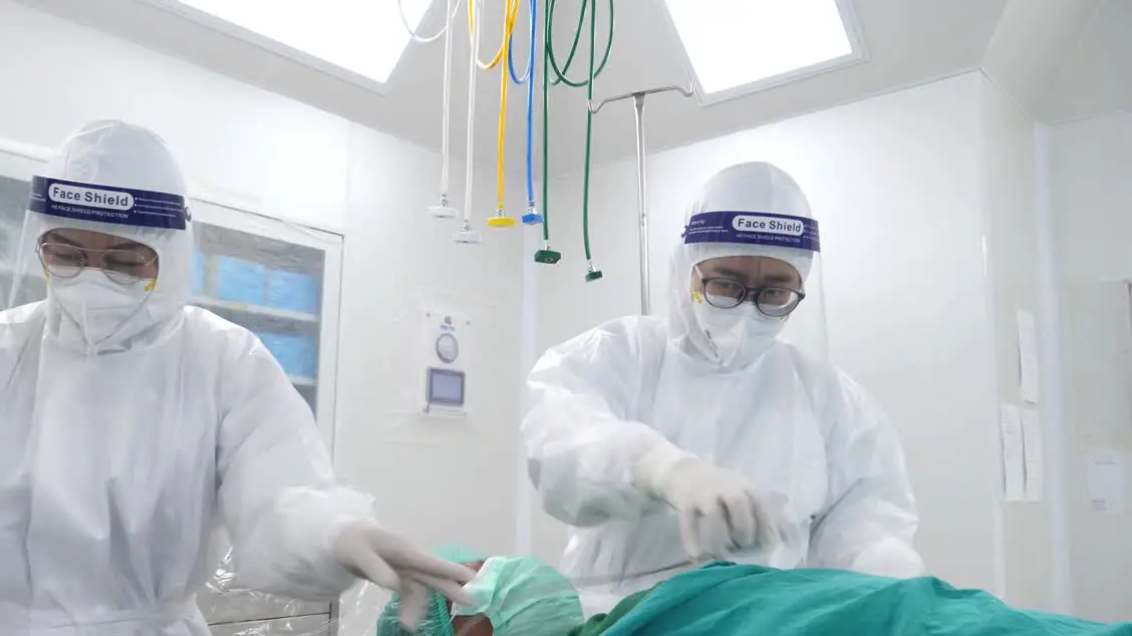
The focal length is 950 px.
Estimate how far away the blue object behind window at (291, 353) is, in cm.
273.6
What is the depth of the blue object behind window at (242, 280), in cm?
260.4
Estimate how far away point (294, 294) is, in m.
2.748
